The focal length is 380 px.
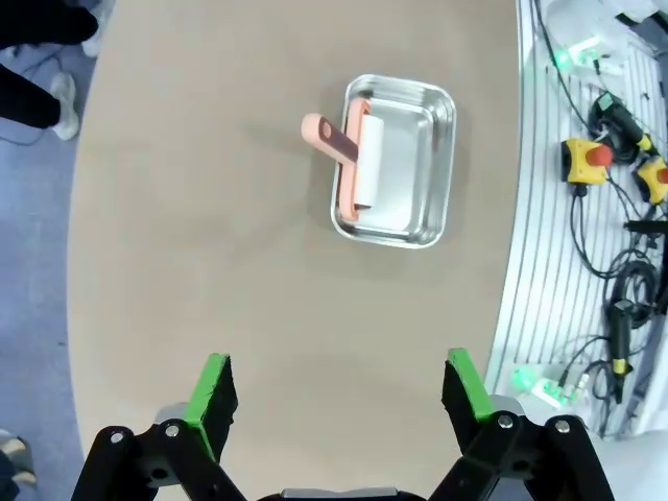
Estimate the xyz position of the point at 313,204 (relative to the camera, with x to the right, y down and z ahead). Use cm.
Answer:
(-2.3, -6.2, 45.0)

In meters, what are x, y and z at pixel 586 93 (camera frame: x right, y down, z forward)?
(0.519, -0.334, 0.605)

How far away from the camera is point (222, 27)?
1.375 feet

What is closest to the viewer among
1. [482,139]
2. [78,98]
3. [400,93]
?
[400,93]

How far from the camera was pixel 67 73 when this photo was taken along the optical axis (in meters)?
1.22

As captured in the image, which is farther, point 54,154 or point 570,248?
point 54,154

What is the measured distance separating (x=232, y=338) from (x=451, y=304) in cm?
28.3

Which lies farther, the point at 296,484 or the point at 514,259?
the point at 514,259

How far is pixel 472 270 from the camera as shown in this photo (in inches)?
18.49

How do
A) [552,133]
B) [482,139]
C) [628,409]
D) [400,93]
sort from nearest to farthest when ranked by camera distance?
[400,93] → [482,139] → [552,133] → [628,409]

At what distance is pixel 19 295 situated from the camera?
1.34 m

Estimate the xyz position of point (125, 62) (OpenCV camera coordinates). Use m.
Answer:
(-0.280, -0.263, 0.413)

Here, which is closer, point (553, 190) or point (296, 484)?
point (296, 484)

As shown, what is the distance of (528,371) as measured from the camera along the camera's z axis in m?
0.64

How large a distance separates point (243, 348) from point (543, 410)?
529 mm

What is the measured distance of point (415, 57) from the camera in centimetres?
44.0

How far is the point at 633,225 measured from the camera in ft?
1.88

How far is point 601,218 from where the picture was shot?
0.63m

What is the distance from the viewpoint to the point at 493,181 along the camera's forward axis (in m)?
0.46

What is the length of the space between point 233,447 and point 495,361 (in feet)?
1.57

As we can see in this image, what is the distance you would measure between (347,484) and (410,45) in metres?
0.62

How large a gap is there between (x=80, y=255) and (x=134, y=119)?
0.637 feet

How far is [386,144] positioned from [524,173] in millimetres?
327
